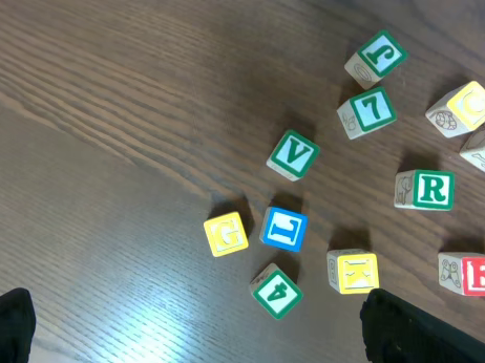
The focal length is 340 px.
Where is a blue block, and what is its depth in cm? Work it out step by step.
Location: (283, 227)
Edge pixels: (264, 224), (303, 234)
Apparent size = √((303 − 264)² + (234 − 224)²) = 40 px
True size ≈ 3.2 cm
Distance from the camera = focal length × true size ÷ apparent size = 340 × 3.2 ÷ 40 = 27.2 cm
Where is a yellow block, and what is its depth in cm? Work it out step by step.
Location: (224, 227)
Edge pixels: (219, 216), (231, 252)
Apparent size = √((231 − 219)² + (252 − 216)²) = 38 px
True size ≈ 3.0 cm
Distance from the camera = focal length × true size ÷ apparent size = 340 × 3.0 ÷ 38 = 26.8 cm
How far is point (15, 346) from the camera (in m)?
0.089
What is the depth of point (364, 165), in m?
0.297
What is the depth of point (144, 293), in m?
0.309
